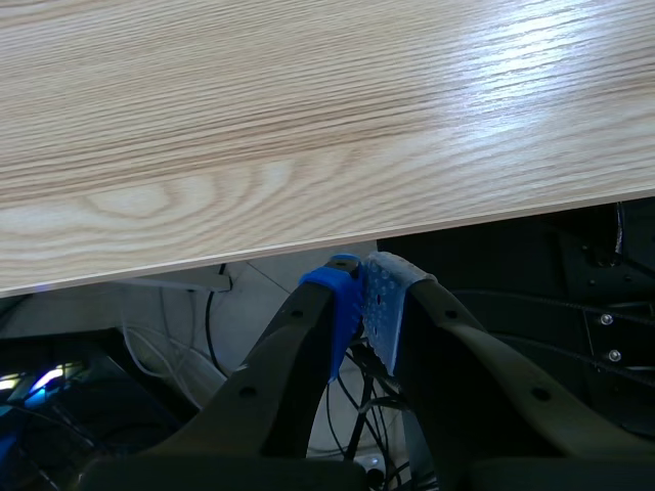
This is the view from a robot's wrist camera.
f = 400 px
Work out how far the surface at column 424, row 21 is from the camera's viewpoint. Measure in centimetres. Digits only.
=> 15.8
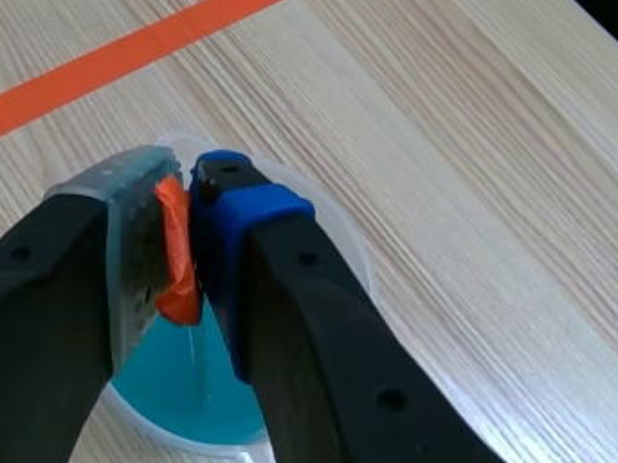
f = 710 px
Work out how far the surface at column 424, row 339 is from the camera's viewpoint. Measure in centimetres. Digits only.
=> 31.9
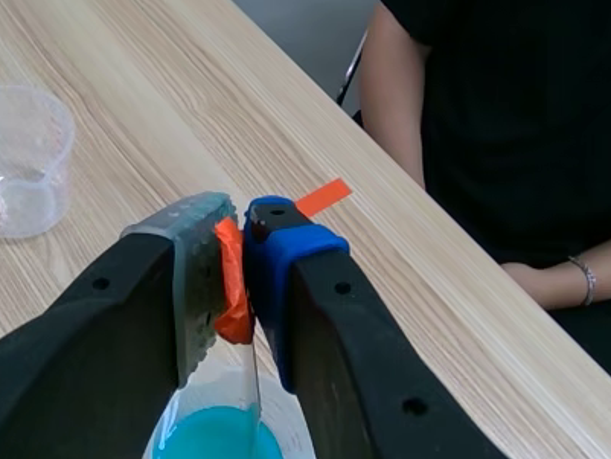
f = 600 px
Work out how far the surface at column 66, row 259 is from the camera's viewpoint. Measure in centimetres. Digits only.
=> 45.4
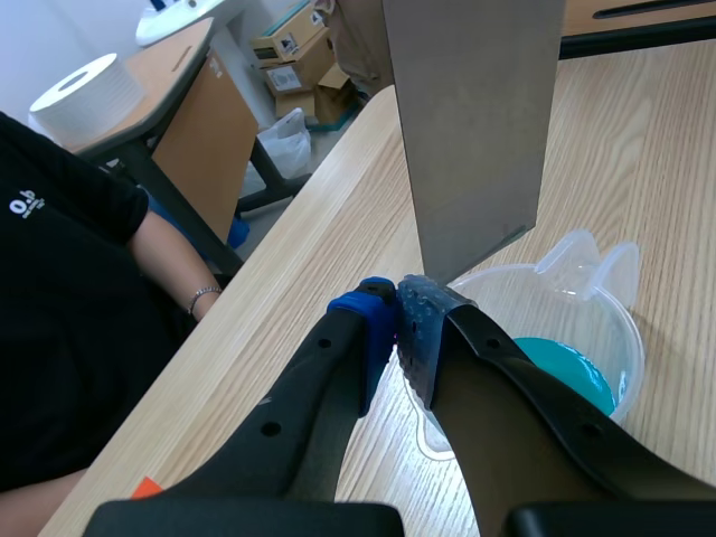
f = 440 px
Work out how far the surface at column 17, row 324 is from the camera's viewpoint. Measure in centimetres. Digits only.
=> 45.6
